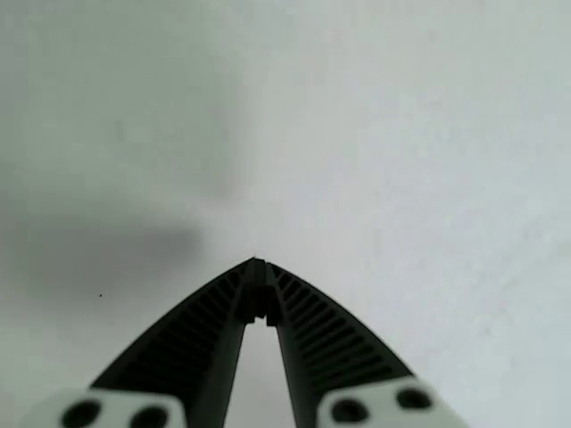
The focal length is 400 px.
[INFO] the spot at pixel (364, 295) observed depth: 159 millimeters
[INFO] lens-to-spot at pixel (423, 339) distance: 169 millimeters
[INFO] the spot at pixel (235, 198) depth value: 140 millimeters
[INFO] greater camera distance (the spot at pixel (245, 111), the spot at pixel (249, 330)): the spot at pixel (249, 330)
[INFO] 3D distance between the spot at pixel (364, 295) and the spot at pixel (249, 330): 49 millimeters
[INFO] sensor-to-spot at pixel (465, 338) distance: 170 millimeters
